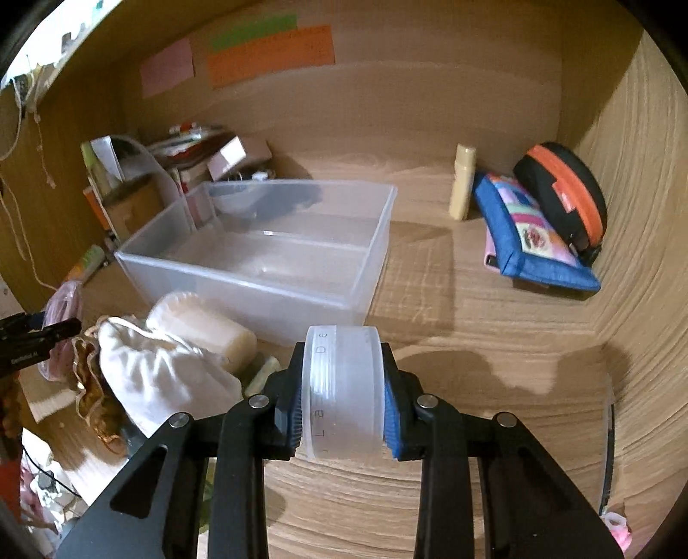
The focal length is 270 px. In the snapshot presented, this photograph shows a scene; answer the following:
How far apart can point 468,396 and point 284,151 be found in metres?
0.393

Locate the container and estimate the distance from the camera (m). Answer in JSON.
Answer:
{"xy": [258, 267], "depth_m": 0.284}

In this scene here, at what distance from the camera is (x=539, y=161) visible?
20.2cm

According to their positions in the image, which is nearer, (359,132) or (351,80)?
(351,80)

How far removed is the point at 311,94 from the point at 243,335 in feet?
1.067

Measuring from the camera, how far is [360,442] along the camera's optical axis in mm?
83

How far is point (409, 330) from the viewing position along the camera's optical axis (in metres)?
0.209

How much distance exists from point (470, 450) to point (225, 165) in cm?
39.1

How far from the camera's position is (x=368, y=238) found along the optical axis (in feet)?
0.948

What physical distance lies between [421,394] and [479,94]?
358 mm

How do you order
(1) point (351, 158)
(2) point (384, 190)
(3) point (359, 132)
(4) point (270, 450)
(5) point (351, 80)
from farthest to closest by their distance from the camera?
(1) point (351, 158) → (3) point (359, 132) → (5) point (351, 80) → (2) point (384, 190) → (4) point (270, 450)

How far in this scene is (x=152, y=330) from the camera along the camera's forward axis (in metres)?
0.146

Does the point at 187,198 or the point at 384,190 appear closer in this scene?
the point at 384,190

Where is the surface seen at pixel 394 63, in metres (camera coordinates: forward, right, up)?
(0.245, 0.069, 0.282)

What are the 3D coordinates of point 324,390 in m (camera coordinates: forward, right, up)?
(0.088, -0.005, -0.036)

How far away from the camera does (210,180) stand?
34.9 centimetres

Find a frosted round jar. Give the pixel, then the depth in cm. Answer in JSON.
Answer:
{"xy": [342, 387], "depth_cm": 8.8}

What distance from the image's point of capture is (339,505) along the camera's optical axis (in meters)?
0.116

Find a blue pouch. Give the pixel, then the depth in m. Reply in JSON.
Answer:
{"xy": [529, 228], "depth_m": 0.198}

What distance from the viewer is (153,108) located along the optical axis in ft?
1.069

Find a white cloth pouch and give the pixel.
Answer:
(163,374)
